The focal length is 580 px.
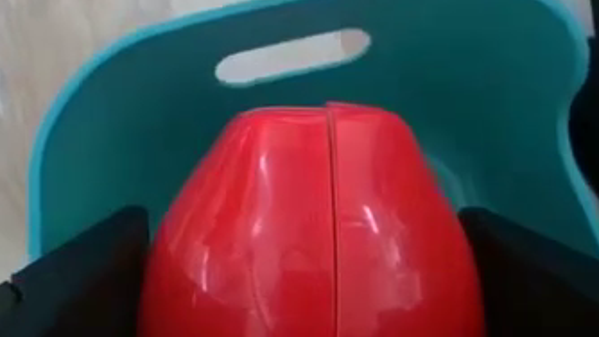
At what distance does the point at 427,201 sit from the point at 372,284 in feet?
0.057

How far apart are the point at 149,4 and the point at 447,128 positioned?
0.099 m

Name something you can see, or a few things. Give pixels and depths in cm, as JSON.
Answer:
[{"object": "teal tupperware", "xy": [137, 104], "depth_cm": 11.7}, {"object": "red produce", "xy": [307, 278], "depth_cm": 8.2}]

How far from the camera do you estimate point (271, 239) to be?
83mm

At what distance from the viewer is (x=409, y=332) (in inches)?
3.28

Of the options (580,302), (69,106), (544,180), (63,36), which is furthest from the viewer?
(63,36)

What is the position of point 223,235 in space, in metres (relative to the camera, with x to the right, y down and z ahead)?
(-0.011, 0.010, 0.085)

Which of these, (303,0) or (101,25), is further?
(101,25)

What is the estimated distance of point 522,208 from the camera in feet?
0.437

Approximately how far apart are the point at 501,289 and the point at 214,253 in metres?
0.046

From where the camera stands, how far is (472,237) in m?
0.103

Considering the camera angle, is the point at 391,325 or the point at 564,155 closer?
the point at 391,325

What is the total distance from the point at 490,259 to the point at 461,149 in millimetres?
54

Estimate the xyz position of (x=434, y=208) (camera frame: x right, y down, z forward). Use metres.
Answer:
(0.021, 0.006, 0.093)

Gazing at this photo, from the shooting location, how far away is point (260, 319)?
0.267 feet

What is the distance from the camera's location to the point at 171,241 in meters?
0.090

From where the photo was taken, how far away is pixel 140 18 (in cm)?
17.7

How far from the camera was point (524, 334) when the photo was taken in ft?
0.294
